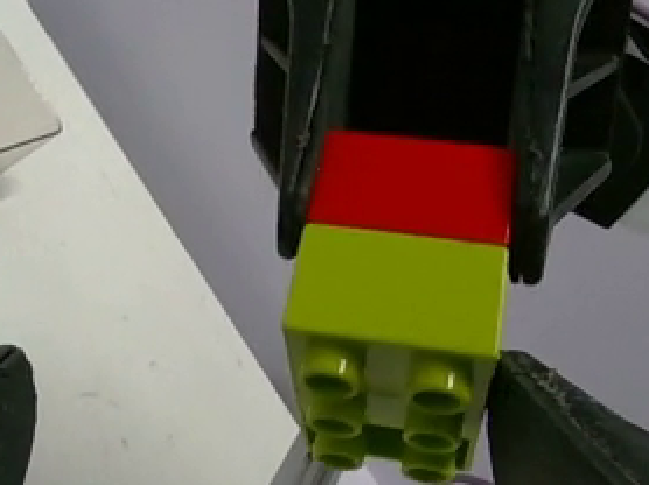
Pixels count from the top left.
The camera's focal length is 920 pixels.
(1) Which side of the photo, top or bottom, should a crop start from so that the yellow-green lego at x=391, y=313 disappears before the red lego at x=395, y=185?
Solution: bottom
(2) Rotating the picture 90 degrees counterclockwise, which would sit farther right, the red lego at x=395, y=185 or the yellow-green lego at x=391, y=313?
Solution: the yellow-green lego
